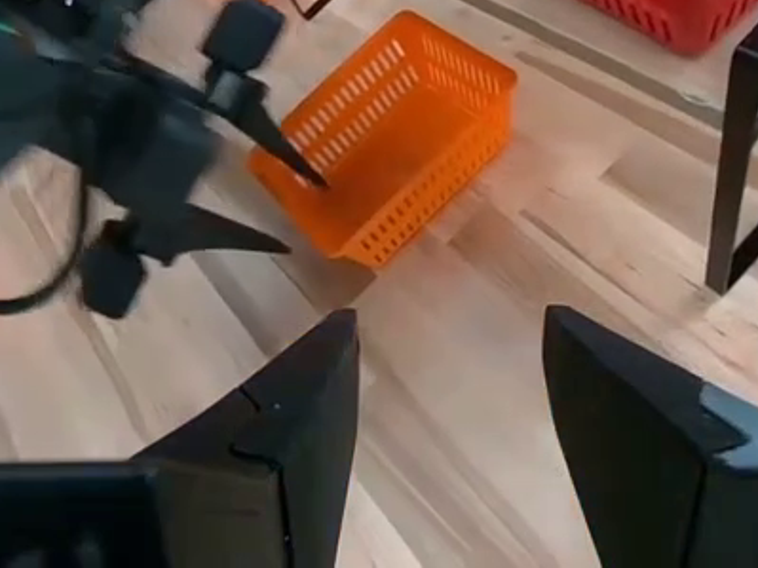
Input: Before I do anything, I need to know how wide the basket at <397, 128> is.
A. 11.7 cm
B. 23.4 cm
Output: A
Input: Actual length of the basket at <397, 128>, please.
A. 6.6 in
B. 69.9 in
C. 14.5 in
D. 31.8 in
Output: A
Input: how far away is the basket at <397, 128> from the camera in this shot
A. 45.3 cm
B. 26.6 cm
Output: A
